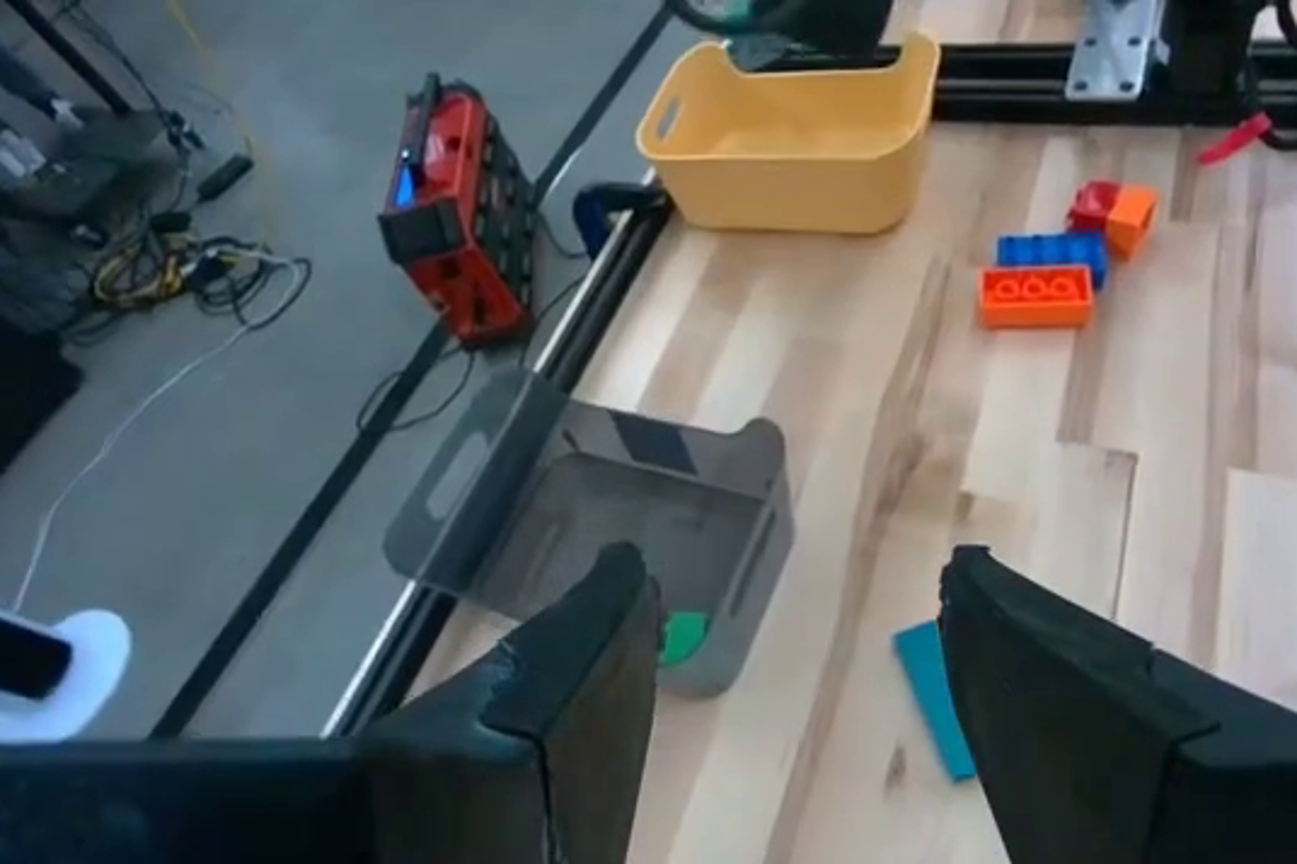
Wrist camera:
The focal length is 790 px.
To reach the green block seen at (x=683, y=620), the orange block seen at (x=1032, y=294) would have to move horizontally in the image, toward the left.
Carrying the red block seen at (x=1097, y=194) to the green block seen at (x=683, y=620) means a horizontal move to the left in the frame.
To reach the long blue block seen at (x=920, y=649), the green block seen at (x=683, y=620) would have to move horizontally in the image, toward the right.
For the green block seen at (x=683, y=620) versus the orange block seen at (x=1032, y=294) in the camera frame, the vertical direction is down.
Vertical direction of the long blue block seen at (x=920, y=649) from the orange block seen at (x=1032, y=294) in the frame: down
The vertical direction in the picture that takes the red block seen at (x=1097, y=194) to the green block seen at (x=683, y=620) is down.
